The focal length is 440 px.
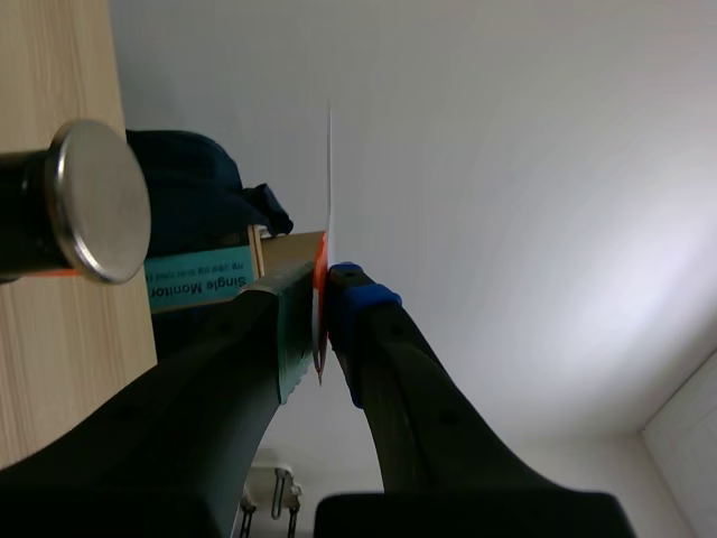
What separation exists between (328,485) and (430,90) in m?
2.24

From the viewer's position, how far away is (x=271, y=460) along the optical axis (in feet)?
7.01

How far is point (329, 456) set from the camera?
2.21 m

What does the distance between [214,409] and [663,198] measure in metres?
1.42

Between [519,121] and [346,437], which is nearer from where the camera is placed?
[519,121]

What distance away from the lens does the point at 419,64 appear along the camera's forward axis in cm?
86.3

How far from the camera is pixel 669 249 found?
1.34 metres

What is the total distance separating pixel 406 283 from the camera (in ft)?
4.35

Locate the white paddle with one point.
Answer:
(328, 191)

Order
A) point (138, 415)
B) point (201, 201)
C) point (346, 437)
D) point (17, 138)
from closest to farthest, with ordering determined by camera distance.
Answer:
1. point (138, 415)
2. point (17, 138)
3. point (201, 201)
4. point (346, 437)

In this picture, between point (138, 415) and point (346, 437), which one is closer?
point (138, 415)

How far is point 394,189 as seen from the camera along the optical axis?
3.519 ft

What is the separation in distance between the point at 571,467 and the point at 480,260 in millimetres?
1726

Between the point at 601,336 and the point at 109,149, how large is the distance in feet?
6.05

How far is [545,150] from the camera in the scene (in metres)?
1.04

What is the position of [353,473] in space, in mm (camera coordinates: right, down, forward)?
(-67, 1138, 2397)

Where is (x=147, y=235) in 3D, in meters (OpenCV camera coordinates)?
(-0.075, -0.011, 0.150)

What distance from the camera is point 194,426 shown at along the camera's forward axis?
0.07 metres
